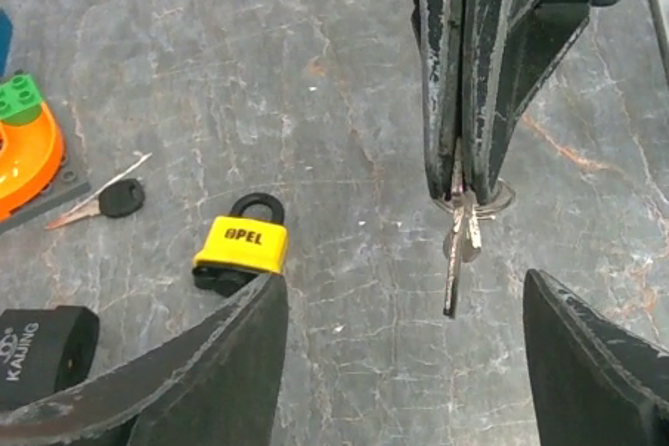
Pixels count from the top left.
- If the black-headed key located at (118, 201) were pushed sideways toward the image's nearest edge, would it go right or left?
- left
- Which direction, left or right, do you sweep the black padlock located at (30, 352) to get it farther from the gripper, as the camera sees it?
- left
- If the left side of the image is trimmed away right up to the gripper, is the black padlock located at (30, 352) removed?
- yes
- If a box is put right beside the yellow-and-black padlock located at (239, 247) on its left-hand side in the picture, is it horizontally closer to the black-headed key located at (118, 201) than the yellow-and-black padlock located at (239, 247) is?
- yes
